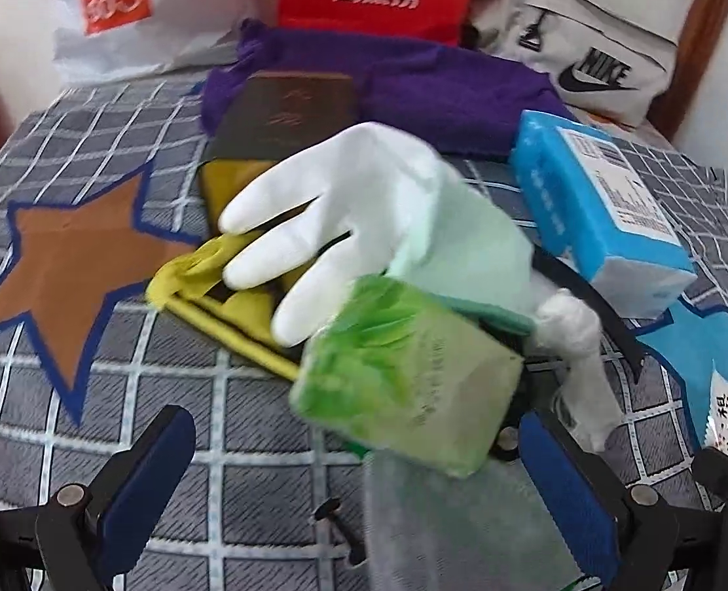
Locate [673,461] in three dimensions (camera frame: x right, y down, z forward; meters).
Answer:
(0.182, 0.096, 0.168)

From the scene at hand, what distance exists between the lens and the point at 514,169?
0.992 feet

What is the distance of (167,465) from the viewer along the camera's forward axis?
88 mm

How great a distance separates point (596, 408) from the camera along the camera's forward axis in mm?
167

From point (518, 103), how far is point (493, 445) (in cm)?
38.6

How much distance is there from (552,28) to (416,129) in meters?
0.310

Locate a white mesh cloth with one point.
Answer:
(449, 535)

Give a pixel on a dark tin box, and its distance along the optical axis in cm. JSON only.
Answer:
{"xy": [283, 110], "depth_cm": 20.7}

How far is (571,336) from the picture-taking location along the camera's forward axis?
0.534 ft

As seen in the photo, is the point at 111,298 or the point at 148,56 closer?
the point at 111,298

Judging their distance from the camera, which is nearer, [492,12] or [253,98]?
[253,98]

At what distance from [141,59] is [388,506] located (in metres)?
0.463

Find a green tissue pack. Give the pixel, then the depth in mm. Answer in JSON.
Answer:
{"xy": [410, 372], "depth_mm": 137}

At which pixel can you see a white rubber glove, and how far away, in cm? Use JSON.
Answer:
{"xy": [336, 216], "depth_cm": 18.0}

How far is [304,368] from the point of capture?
5.20 inches

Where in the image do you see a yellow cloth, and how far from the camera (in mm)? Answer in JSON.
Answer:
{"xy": [205, 273], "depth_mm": 176}

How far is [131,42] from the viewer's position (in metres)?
0.306

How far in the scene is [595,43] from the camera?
390 millimetres

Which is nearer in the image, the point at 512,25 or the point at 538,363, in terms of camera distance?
the point at 538,363

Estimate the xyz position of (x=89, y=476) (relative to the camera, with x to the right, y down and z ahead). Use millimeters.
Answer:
(-119, 79, 131)

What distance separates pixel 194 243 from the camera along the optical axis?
0.218 meters

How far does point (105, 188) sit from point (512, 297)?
0.893 ft
